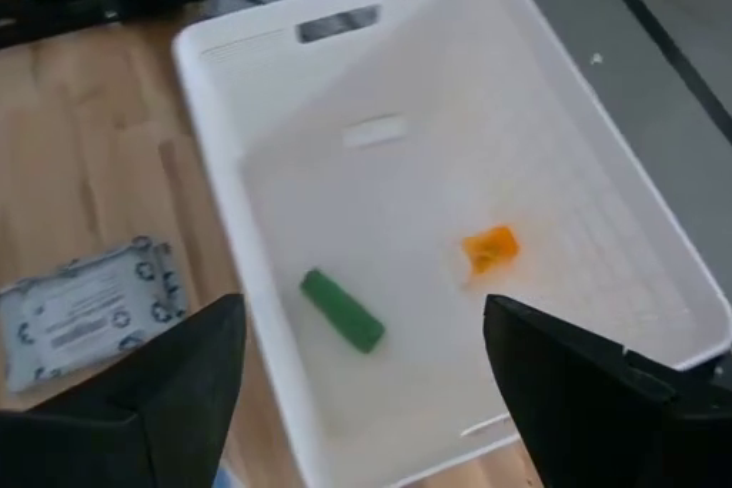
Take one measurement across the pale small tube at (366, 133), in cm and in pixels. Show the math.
True size ≈ 8.3 cm
Edges: (343, 140), (406, 122)
Apparent size = √((406 - 343)² + (140 - 122)²) = 66 px
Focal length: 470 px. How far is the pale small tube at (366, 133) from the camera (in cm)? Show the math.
Distance from the camera = focal length × true size / apparent size = 470 × 8.3 / 66 = 59.1 cm
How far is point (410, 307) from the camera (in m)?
0.511
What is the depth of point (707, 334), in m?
0.302
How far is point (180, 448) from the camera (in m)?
0.071
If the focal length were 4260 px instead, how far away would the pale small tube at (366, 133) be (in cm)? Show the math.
Distance from the camera = focal length × true size / apparent size = 4260 × 8.3 / 66 = 535.7 cm
